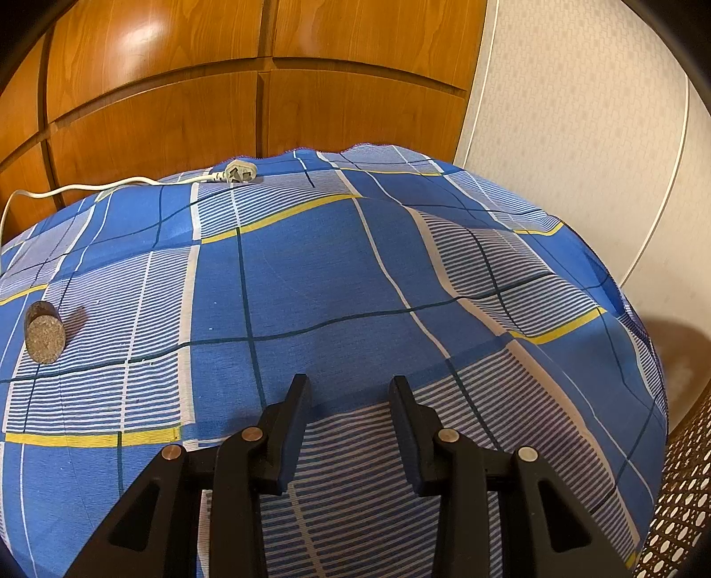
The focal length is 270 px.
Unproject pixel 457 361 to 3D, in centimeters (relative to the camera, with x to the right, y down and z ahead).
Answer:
(5.9, 2.9, 14.0)

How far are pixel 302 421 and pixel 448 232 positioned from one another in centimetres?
16.9

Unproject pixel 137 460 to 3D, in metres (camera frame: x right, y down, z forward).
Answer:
(-0.095, 0.067, 0.080)

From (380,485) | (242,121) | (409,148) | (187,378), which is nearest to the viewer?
(380,485)

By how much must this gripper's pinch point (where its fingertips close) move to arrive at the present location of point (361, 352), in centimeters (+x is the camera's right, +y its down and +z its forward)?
(0.5, -1.4, 1.2)

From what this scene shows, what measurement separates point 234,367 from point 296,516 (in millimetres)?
76

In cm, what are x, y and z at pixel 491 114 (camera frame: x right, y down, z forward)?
(27.4, -37.6, 37.6)

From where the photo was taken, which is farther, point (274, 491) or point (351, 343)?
point (351, 343)

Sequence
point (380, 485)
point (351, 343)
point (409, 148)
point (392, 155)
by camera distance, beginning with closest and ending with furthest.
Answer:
point (380, 485) < point (351, 343) < point (392, 155) < point (409, 148)

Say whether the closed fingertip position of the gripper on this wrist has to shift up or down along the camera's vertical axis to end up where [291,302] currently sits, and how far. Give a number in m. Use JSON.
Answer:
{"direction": "up", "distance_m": 0.041}

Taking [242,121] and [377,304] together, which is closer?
[377,304]

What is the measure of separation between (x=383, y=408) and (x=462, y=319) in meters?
0.08

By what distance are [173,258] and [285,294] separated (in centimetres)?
10.2

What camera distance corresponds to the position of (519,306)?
17.8cm

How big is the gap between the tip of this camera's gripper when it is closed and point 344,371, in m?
0.008

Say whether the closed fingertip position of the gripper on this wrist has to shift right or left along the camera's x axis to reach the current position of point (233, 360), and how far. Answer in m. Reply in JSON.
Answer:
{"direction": "left", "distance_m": 0.059}

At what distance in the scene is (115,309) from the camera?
13.7 cm

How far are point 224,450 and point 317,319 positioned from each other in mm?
96

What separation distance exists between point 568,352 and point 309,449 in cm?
18.8

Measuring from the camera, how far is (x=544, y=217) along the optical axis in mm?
324

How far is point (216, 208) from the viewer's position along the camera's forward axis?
0.21 meters

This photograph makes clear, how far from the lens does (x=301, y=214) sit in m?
0.20

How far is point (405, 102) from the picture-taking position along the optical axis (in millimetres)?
377

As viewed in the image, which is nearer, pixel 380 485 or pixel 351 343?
pixel 380 485

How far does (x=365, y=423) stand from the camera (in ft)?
0.37

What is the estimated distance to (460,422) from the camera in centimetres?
11.7

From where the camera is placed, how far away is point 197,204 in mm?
206
